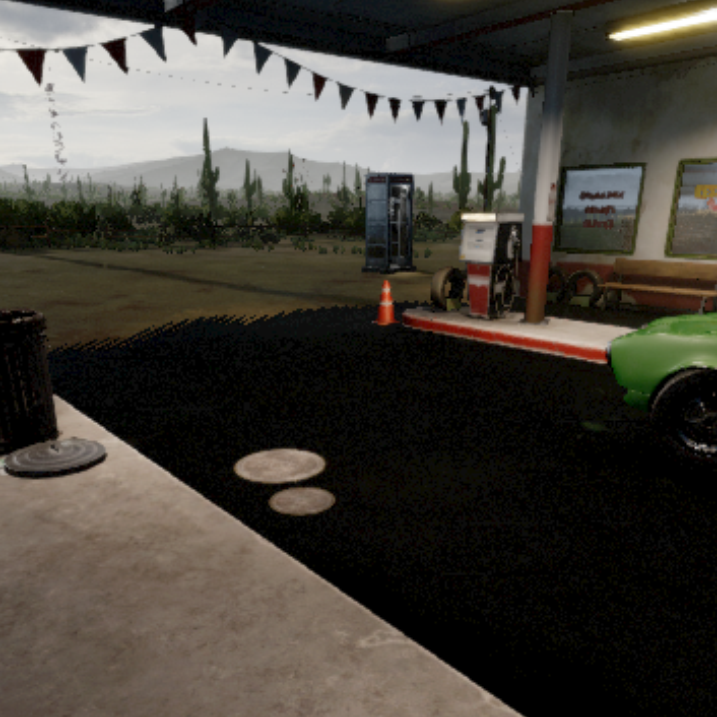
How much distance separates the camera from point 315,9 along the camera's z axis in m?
9.60

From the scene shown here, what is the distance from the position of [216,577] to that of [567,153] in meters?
12.4

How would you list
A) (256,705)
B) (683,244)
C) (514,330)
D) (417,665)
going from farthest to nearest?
(683,244) > (514,330) > (417,665) > (256,705)

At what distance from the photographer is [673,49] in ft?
37.5

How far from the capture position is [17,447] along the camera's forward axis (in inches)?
178

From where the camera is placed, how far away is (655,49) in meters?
11.7

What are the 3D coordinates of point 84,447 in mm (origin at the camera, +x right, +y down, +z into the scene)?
(-1896, 640, 4444)

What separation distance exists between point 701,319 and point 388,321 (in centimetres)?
625

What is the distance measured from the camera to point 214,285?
16.4 metres

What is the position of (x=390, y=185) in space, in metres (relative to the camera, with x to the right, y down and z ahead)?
(0.97, -4.96, 20.50)

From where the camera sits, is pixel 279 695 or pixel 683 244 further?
pixel 683 244

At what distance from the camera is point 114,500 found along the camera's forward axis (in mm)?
3735

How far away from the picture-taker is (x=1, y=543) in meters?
3.23

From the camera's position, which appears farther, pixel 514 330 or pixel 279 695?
pixel 514 330

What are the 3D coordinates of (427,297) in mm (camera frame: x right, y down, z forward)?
(1479, -1194, 14349)

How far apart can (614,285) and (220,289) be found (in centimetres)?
872

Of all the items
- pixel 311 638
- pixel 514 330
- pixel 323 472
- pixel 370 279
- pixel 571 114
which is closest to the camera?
pixel 311 638

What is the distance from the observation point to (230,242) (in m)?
35.3

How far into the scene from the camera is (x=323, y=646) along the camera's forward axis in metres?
2.38

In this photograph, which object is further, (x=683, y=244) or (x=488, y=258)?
(x=683, y=244)

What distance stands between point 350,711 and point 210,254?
2560cm

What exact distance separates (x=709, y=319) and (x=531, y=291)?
451 cm

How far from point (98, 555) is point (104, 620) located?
0.59 meters
